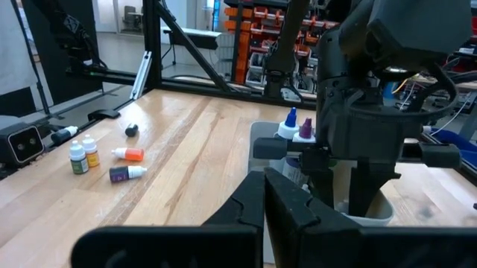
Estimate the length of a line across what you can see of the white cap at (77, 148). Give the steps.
Physical span ≈ 2.6 cm
Opposite edges: (77, 141), (77, 160)
Apparent span = 160 − 141 = 19 px
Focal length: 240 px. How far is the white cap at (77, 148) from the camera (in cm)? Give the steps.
Distance = focal length × physical span ÷ apparent span = 240 × 2.6 ÷ 19 = 32.8 cm
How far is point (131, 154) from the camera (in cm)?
37.7
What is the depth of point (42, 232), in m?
0.251
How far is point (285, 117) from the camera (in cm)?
63.2
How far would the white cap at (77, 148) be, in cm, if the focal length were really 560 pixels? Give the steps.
Distance = focal length × physical span ÷ apparent span = 560 × 2.6 ÷ 19 = 76.6 cm
